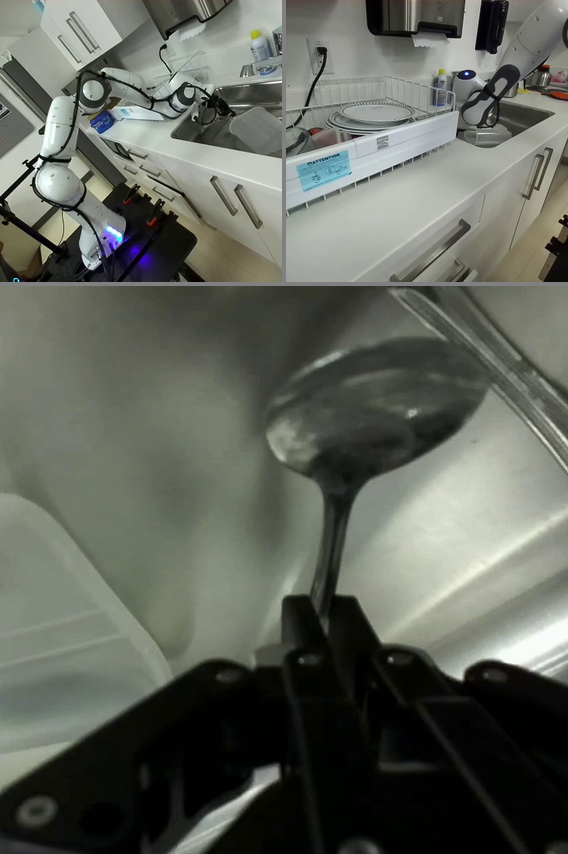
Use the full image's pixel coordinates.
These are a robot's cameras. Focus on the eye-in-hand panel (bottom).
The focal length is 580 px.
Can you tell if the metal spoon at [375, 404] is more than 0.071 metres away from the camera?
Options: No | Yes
Yes
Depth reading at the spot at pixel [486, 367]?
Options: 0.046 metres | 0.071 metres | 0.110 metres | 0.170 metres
0.170 metres
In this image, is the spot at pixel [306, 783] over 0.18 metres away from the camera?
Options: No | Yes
No
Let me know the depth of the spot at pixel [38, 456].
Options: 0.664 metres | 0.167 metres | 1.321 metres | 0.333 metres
0.167 metres
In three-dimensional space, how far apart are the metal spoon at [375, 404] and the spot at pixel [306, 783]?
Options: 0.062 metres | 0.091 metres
0.091 metres
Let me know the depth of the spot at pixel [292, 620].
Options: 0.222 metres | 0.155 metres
0.155 metres
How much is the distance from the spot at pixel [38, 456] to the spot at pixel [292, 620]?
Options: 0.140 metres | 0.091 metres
0.091 metres
